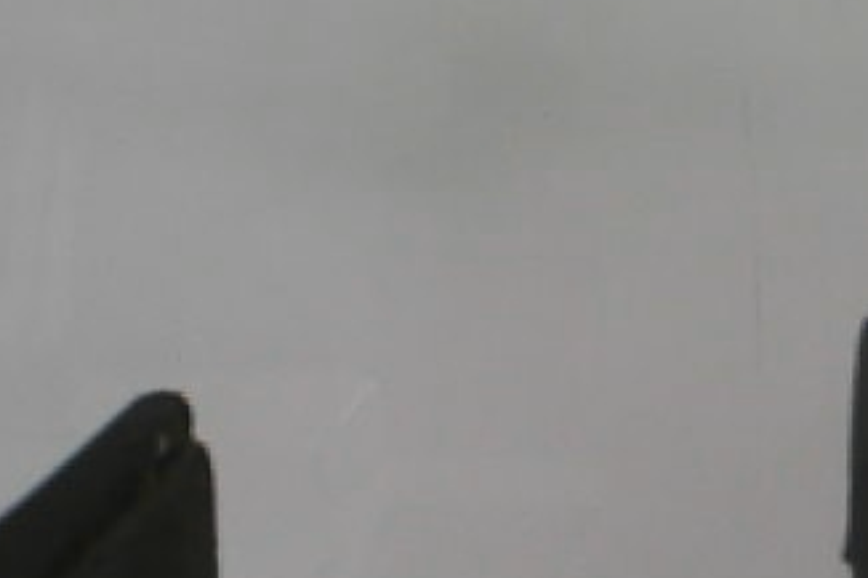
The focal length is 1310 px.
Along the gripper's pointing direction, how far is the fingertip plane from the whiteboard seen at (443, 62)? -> 24.5cm
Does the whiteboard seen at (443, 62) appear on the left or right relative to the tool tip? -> left
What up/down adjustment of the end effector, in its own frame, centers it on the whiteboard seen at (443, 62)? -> 4.1cm down
